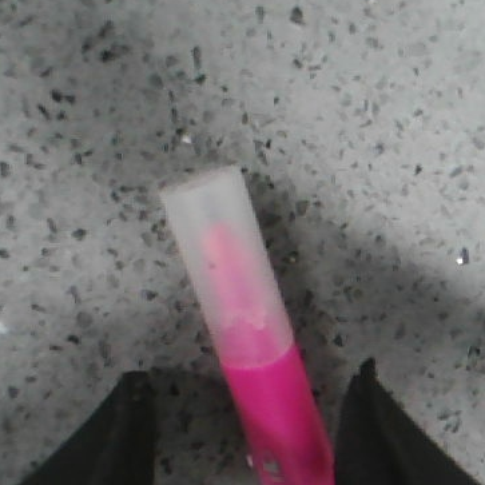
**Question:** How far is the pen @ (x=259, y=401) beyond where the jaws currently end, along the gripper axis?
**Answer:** Approx. 0.6 centimeters.

